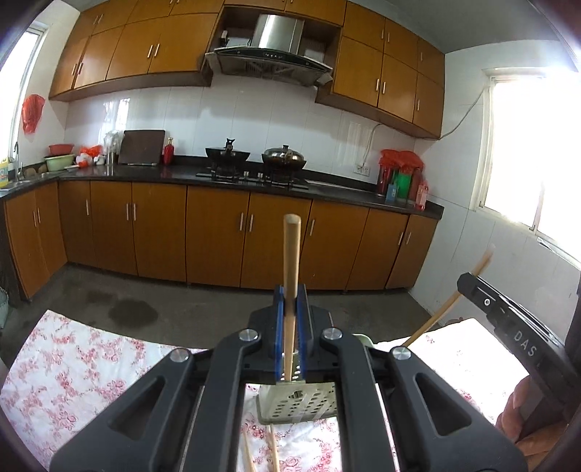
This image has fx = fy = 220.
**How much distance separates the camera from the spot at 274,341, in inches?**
3.0 inches.

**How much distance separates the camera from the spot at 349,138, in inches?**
69.3 inches.

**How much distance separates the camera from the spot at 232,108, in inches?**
59.2 inches.

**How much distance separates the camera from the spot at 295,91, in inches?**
60.5 inches.

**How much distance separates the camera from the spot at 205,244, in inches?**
51.1 inches.

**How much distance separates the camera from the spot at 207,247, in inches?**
51.4 inches.

